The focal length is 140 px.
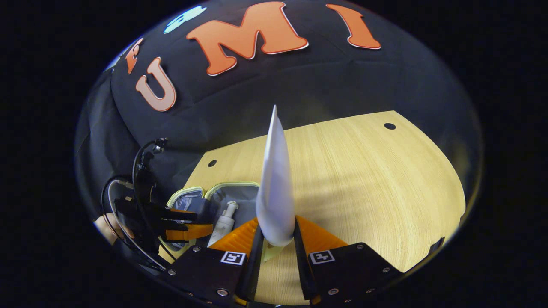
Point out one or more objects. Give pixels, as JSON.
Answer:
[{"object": "tube", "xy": [275, 179]}]

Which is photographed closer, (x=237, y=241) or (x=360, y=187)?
(x=237, y=241)

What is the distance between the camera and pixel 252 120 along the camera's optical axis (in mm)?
558

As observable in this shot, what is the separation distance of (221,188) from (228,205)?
7.0 cm

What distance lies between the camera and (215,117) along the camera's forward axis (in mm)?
530

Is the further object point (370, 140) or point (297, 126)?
point (297, 126)

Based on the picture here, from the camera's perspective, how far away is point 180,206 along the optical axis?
0.420 meters

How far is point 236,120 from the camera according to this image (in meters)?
0.555

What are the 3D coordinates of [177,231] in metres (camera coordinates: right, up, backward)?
(-0.196, -0.169, -0.187)

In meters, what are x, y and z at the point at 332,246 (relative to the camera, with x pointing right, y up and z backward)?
(0.042, -0.073, -0.074)

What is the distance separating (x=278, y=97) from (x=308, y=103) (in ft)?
0.405

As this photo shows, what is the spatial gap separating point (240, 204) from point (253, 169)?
173mm

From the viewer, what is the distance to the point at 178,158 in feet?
2.225

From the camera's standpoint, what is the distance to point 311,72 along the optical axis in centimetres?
37.7

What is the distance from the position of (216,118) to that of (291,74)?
36.5 cm

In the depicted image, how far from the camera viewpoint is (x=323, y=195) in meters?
0.336

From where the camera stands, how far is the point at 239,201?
39.0cm

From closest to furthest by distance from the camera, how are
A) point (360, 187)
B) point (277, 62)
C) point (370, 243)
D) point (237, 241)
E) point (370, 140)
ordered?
point (237, 241) < point (370, 243) < point (360, 187) < point (277, 62) < point (370, 140)
